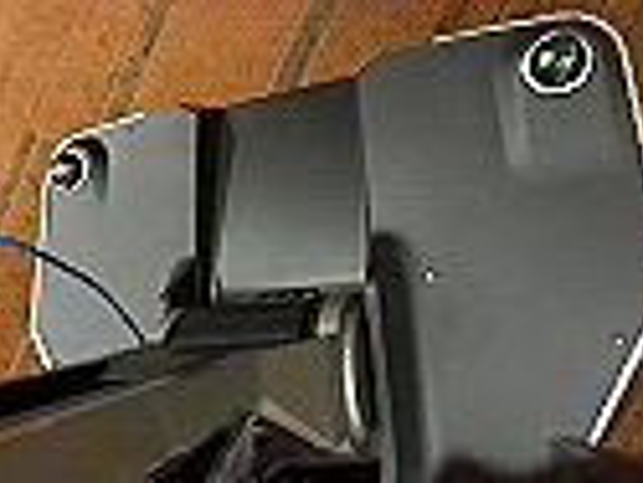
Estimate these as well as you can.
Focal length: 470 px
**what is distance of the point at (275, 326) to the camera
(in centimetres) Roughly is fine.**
~34 centimetres.

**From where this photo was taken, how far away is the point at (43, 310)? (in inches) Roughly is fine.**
~22 inches.

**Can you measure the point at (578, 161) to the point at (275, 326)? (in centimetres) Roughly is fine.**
~28 centimetres.

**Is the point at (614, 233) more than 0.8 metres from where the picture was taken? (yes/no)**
No.

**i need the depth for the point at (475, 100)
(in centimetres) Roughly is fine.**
~41 centimetres.

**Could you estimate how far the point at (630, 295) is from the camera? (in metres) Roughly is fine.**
~0.35 metres.

